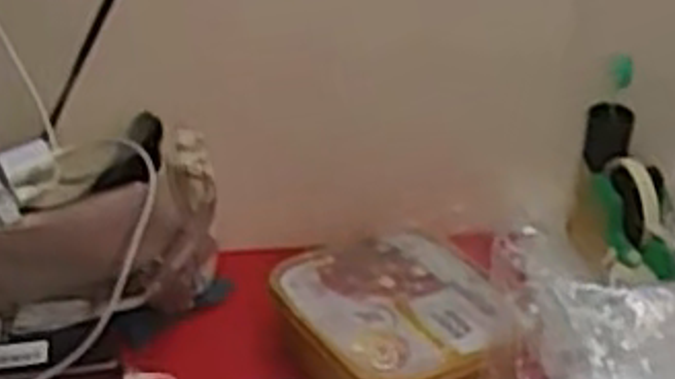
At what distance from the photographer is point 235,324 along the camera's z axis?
3.987 feet

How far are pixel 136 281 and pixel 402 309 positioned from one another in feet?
0.77

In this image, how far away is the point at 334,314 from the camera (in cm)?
107.7

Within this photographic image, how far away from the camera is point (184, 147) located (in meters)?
1.10

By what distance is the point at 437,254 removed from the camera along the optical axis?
113.1cm

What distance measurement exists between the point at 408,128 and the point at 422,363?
586mm

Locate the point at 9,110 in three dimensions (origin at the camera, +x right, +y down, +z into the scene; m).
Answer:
(-0.290, -0.070, 1.120)

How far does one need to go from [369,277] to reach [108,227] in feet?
0.74

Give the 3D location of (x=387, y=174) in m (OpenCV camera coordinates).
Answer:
(0.063, -0.020, 1.643)

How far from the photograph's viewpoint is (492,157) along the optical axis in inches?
62.37

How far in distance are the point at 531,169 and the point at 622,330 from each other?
63.3 cm

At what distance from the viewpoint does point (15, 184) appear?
105.9cm

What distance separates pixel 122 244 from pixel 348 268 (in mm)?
196

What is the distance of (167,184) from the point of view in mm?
1091

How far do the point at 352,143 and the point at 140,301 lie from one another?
548 mm

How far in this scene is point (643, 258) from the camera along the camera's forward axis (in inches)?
45.73

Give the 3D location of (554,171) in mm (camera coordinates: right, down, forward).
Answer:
(257, -22, 1584)

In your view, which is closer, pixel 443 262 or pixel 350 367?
pixel 350 367

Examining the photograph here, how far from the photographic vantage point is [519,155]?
1.56 m
